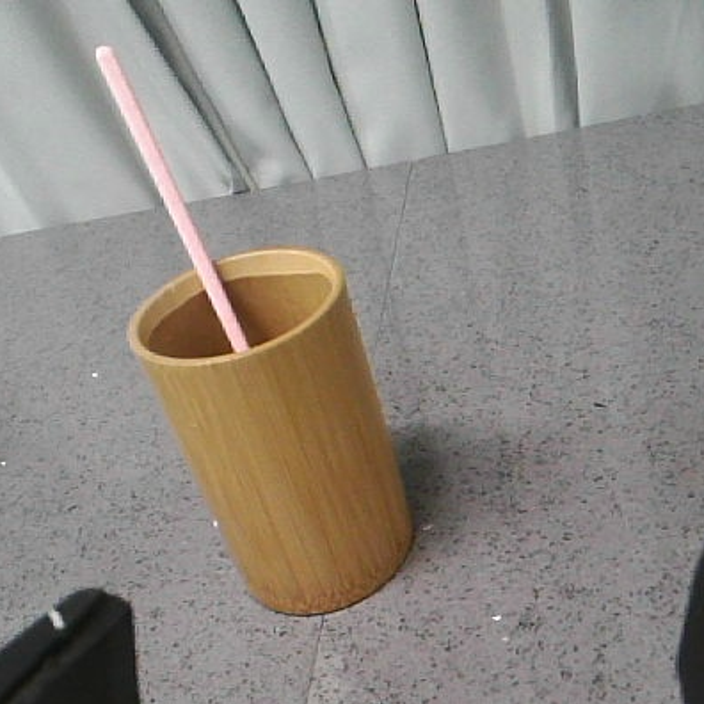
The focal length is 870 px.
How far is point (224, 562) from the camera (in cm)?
40.6
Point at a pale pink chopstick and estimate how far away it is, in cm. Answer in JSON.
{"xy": [109, 63], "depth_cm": 31.4}
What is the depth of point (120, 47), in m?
0.701
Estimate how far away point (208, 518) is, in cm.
43.3
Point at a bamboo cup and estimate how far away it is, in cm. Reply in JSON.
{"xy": [278, 422], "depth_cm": 30.8}
